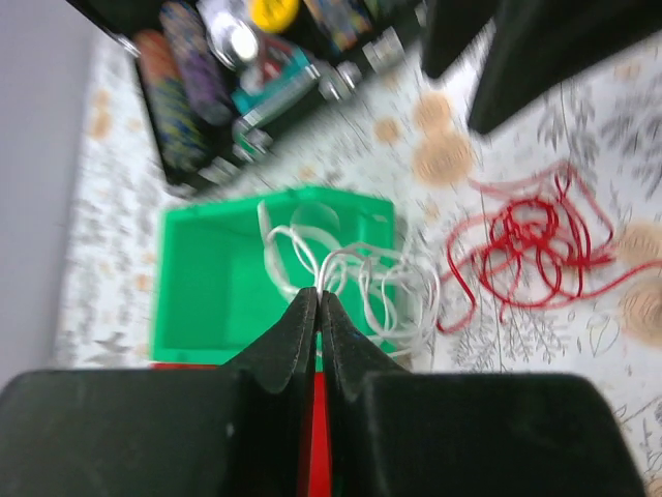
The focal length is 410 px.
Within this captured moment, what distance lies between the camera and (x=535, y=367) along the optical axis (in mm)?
264

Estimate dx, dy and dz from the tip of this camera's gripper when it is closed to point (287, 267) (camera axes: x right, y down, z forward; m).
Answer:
(-0.030, -0.004, 0.211)

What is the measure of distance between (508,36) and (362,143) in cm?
22.6

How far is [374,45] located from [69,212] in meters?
0.442

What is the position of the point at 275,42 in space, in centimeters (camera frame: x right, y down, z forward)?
(-4.5, -19.8, 38.3)

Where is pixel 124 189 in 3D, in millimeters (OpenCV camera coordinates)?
(-238, -75, 484)

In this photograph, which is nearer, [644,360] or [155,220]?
[644,360]

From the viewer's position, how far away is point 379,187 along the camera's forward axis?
335 mm

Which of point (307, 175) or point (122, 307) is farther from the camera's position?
point (122, 307)

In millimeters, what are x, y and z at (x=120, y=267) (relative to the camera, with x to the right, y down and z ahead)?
(-233, 18, 465)

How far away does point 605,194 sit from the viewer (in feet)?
0.859

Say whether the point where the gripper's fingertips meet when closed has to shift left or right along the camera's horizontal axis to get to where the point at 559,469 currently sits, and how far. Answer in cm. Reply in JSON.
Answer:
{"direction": "right", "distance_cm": 1.9}

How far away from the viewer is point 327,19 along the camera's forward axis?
33.9 centimetres

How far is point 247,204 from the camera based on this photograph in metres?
0.294

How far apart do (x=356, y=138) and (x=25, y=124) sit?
1.381 feet

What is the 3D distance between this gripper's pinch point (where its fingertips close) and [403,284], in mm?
173

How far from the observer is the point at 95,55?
56.4 centimetres

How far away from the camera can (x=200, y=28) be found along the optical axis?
417mm

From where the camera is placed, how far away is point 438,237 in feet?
1.004

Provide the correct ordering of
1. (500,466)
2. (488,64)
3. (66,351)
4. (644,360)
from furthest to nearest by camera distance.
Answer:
(66,351) → (644,360) → (488,64) → (500,466)

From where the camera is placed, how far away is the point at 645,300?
24.3 centimetres

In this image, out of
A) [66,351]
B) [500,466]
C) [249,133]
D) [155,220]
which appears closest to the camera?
[500,466]

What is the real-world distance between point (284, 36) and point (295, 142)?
103 millimetres

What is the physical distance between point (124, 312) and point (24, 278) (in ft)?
0.460

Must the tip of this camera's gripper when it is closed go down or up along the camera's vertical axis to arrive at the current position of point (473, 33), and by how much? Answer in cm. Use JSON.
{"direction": "up", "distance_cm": 11.3}

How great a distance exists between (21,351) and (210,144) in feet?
1.089

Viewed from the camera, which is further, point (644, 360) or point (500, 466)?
point (644, 360)
